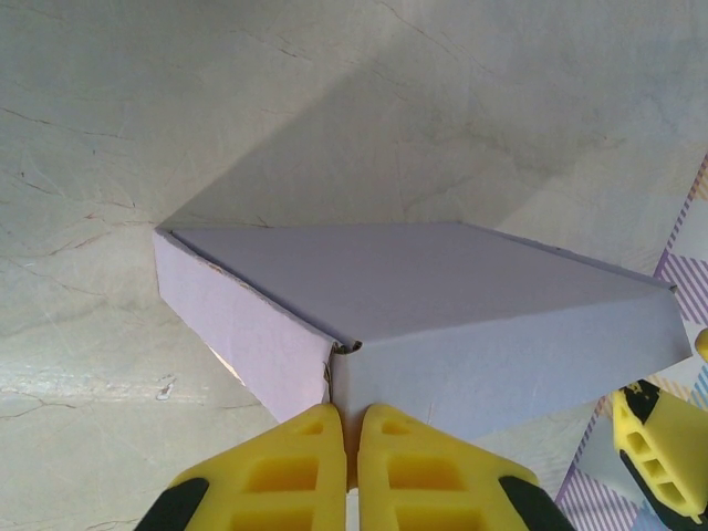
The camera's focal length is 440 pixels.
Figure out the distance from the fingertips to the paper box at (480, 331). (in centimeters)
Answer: 4.0 cm in a straight line.
